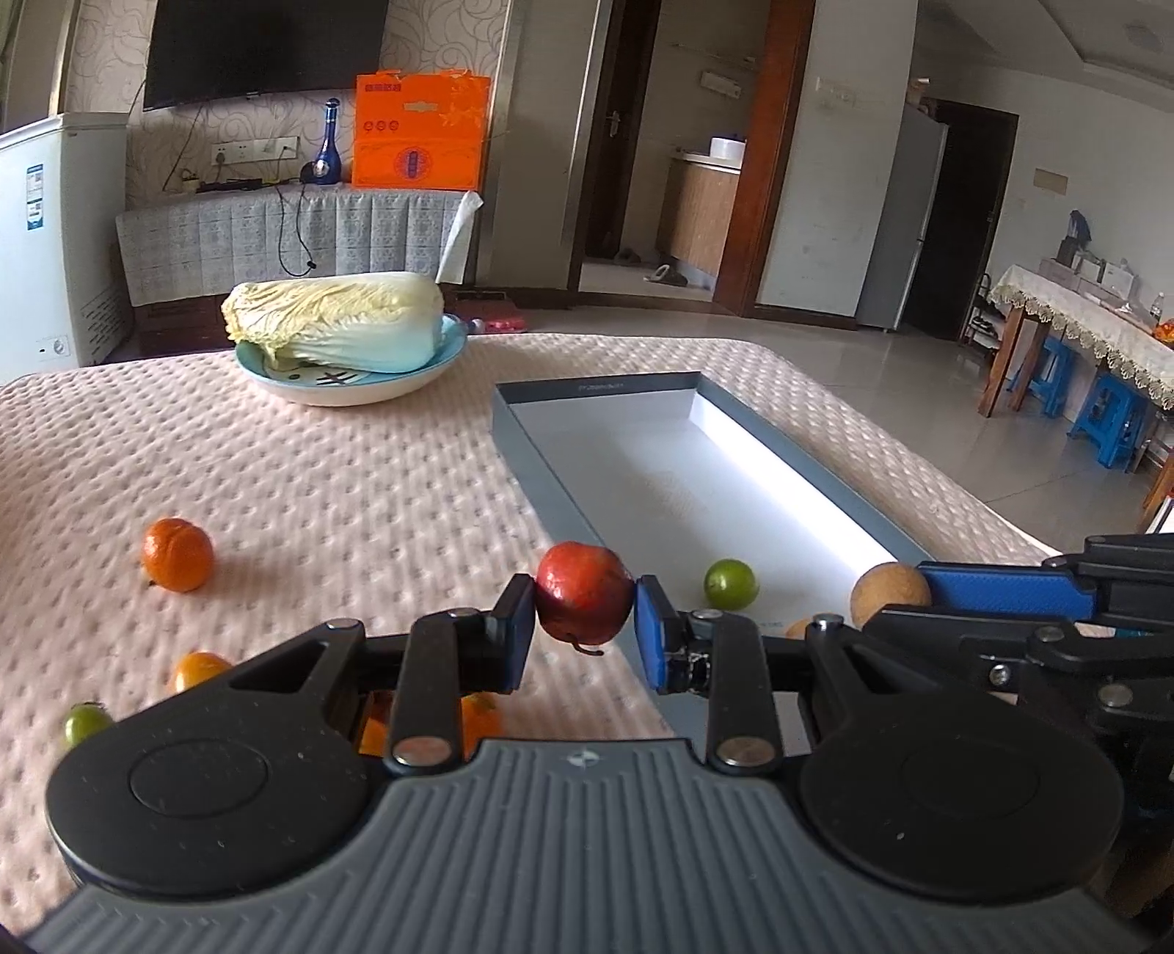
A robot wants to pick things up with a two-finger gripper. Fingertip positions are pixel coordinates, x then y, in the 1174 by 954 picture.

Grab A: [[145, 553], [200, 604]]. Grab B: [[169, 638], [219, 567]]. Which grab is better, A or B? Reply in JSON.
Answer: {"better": "A", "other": "finger_hits_object"}

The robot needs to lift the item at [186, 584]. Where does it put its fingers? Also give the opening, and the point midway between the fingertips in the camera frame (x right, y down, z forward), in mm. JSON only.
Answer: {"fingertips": [[134, 589], [232, 545]], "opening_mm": 63, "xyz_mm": [-205, 55, 219]}

